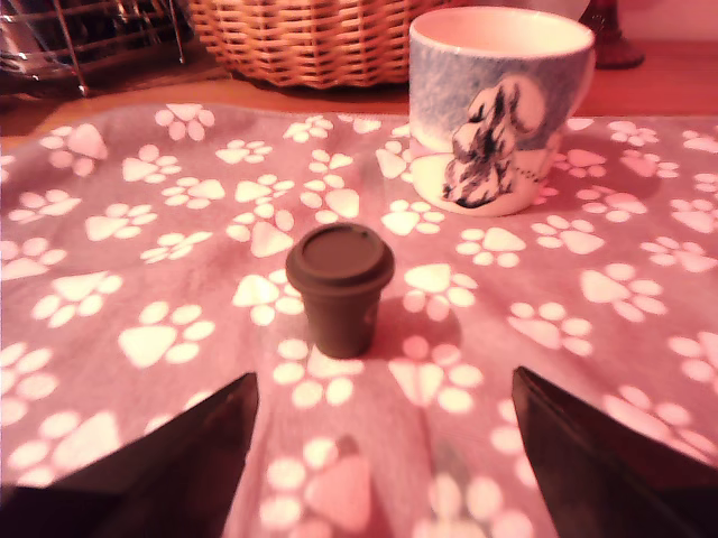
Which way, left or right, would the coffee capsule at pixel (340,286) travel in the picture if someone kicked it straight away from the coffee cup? left
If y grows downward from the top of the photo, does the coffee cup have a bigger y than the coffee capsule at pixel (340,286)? no
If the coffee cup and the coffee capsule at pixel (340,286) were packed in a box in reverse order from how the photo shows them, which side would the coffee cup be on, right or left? left
